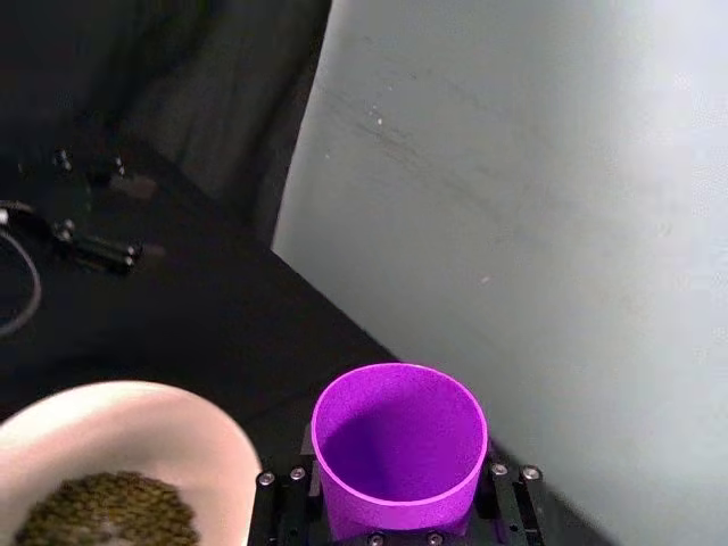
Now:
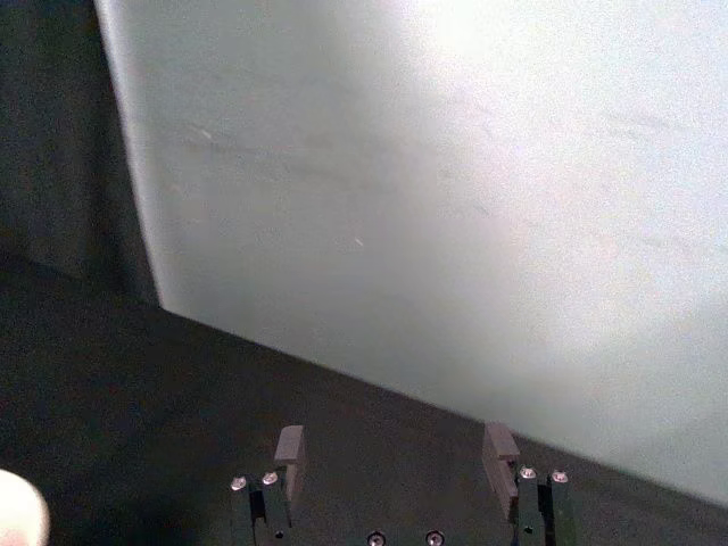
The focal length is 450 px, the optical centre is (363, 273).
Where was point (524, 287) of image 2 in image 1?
[637, 391]
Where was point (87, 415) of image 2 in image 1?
[235, 357]
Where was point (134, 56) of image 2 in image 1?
[343, 26]
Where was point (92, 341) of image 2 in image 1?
[242, 284]
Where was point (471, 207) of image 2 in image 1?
[617, 295]
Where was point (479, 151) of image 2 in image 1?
[652, 246]
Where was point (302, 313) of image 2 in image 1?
[396, 319]
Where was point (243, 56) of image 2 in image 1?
[451, 66]
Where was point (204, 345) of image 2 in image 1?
[337, 328]
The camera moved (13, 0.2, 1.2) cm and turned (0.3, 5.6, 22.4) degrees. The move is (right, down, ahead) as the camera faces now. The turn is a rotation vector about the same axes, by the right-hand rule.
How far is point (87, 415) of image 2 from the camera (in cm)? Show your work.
In image 1: (235, 357)
Lens distortion: small
With the camera's turn undone = (235, 357) rotated by (-0.3, -5.6, -22.4) degrees = (231, 414)
Parallax in x = 231 - 87 = 144 px
Pixels from centre = 231 - 363 = -132 px
Depth = (focal length × move right - pixels from centre × move ahead) / parallax = (450 × 13 - (-132) × 1.2) / 144 = (5850 - (-158.4)) / 144 = 6008.4 / 144 = 41.7 cm
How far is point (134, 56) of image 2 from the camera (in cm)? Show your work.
In image 1: (343, 26)
Lens distortion: small
With the camera's turn undone = (343, 26) rotated by (-0.3, -5.6, -22.4) degrees = (206, 59)
Parallax in x = 206 - 134 = 72 px
Pixels from centre = 206 - 363 = -157 px
Depth = (focal length × move right - pixels from centre × move ahead) / parallax = (450 × 13 - (-157) × 1.2) / 72 = (5850 - (-188.4)) / 72 = 6038.4 / 72 = 83.9 cm
